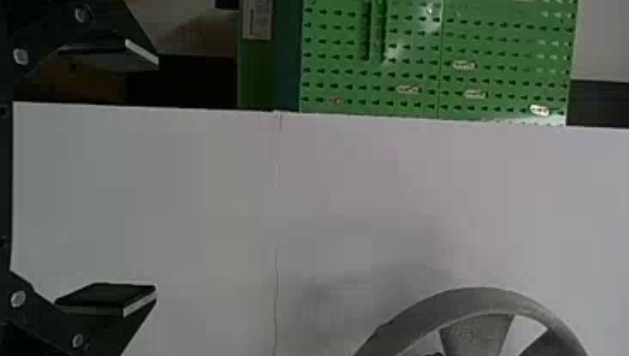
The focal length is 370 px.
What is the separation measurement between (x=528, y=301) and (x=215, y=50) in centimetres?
124.2

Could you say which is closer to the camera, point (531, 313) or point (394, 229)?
point (531, 313)

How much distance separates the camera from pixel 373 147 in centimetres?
42.9

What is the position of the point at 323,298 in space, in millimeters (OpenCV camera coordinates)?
(12, 144, 443)

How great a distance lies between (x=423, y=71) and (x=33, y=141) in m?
1.136

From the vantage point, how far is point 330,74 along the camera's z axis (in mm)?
1240

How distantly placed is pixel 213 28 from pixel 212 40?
0.137 feet

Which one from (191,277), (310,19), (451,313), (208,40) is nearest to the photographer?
(451,313)

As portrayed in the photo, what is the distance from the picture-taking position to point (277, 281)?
1.437ft

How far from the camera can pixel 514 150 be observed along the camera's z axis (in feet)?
1.444

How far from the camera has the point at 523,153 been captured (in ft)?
1.447

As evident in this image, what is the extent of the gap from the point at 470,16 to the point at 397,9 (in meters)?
0.253

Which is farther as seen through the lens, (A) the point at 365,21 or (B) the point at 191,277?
(A) the point at 365,21

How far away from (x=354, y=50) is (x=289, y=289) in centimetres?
98.2

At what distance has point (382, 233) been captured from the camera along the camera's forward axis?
1.441 ft

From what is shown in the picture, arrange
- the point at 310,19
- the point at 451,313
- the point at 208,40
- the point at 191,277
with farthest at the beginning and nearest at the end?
the point at 208,40 > the point at 310,19 > the point at 191,277 > the point at 451,313

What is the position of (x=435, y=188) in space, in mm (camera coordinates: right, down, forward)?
(145, 12, 438)

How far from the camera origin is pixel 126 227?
422 mm

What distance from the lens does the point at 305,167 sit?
1.399 ft

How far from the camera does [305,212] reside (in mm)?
431

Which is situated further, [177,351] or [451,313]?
[177,351]

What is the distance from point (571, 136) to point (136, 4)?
136.0 centimetres

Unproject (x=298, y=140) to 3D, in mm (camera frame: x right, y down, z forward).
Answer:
(-18, -43, 423)
